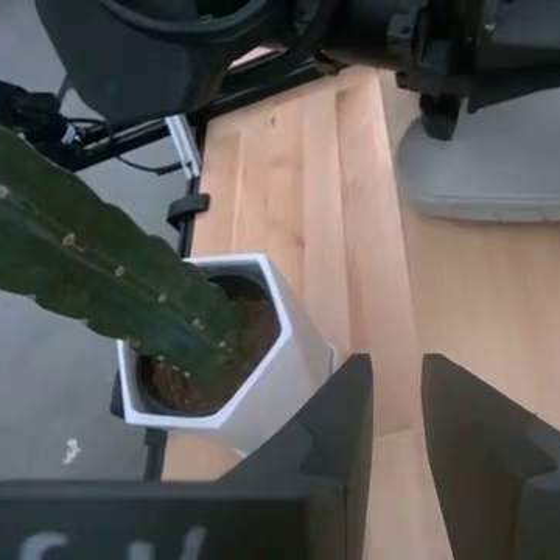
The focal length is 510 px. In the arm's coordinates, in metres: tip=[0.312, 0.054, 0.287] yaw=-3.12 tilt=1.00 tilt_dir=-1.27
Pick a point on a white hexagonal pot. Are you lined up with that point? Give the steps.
White hexagonal pot: pixel (294, 367)
Going straight down, the gripper lands at: (510, 495)
Offset right in the image ≈ -0.131 m
Offset up in the image ≈ 0.096 m
Image right, in the arm's axes = (cos(yaw), sin(yaw)) = (cos(-3.12), sin(-3.12)) = (-1.000, -0.022)
Image up, in the arm's axes = (-sin(yaw), cos(yaw)) = (0.022, -1.000)
Move = offset right × image right + offset up × image up = -0.131 × (-1.000, -0.022) + 0.096 × (0.022, -1.000) = (0.133, -0.093) m
Target = tip + move = (0.312, 0.054) + (0.133, -0.093) = (0.445, -0.039) m
Length of the move = √(0.133² + (-0.093)²) = 0.162 m
Lined up (within 0.02 m)? 0.162 ≥ 0.02, so no
